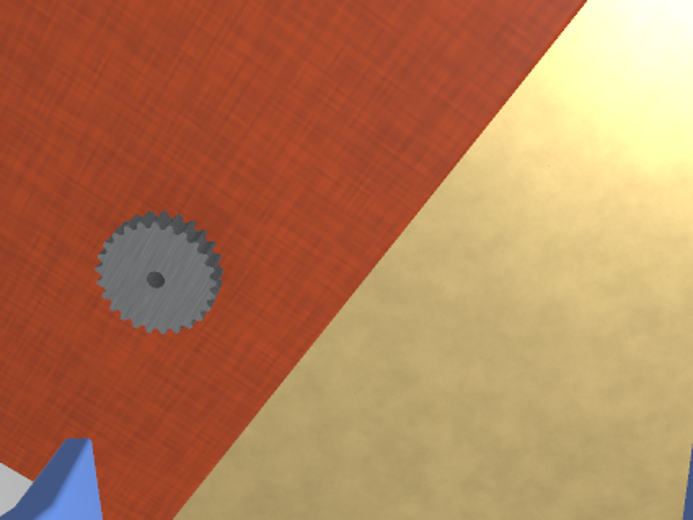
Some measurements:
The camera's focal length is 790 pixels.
### Who is nearer to the camera, the gear at pixel column 160, row 273 or pixel column 524, row 374?
the gear at pixel column 160, row 273

### Depth of pixel column 163, row 494 from the viewer?
around 36.9 cm

### Give me the depth of pixel column 199, row 170.
around 30.4 cm

### Which of the two, pixel column 167, row 519 or pixel column 622, row 251, is further from the camera?
pixel column 622, row 251

### If you measured straight from pixel column 524, row 374 to the gear at pixel column 160, row 273 with a ruler, what would you get?
around 97.6 cm

